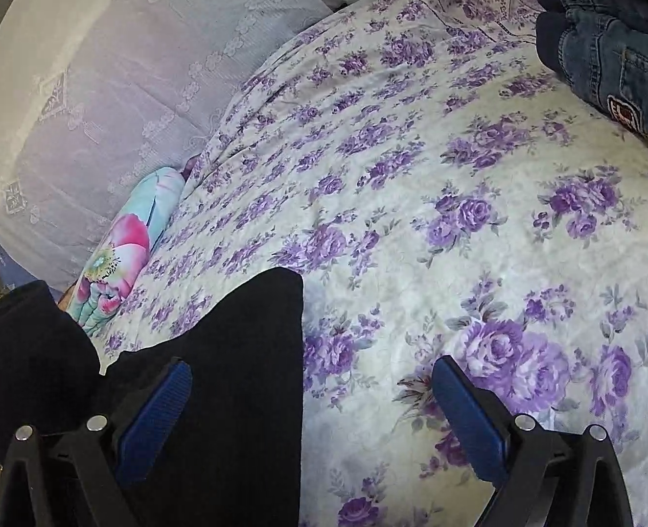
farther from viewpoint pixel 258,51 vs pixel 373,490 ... pixel 258,51
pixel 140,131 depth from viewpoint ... 66.1 cm
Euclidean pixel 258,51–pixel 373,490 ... 73.9 cm
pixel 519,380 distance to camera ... 8.5 cm
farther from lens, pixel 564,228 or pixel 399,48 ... pixel 399,48
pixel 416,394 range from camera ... 10.8 cm
